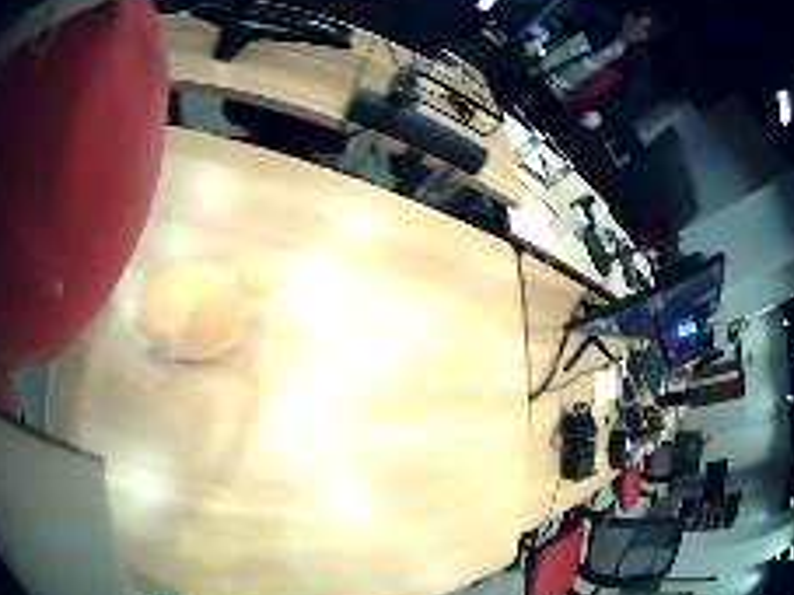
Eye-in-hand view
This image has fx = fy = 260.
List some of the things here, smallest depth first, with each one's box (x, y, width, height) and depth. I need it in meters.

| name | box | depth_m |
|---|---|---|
| orange round object | [140, 259, 108, 101] | 0.210 |
| black electronic device | [560, 402, 38, 78] | 0.543 |
| black electronic device | [581, 224, 31, 52] | 1.011 |
| red object | [567, 66, 59, 42] | 1.268 |

